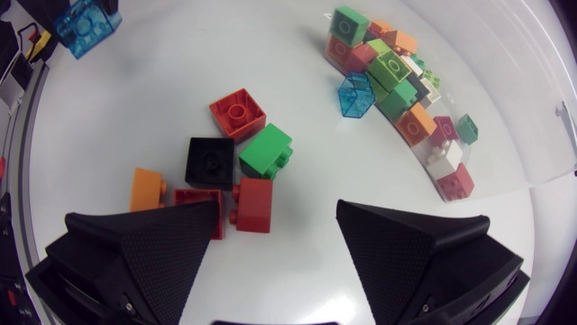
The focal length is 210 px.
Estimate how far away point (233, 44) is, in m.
0.21
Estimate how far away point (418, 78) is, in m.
0.14
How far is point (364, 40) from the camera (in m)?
0.17
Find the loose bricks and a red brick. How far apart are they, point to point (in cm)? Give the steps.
Loose bricks: at (209, 162), depth ≈ 13.2 cm
Red brick: at (254, 203), depth ≈ 11.4 cm
Offset across the image ≈ 4.0 cm
Depth offset = 13.2 - 11.4 = 1.8 cm
Distance = sqrt(offset across the image^2 + depth offset^2) = sqrt(4.0^2 + 1.8^2) = 4.4 cm
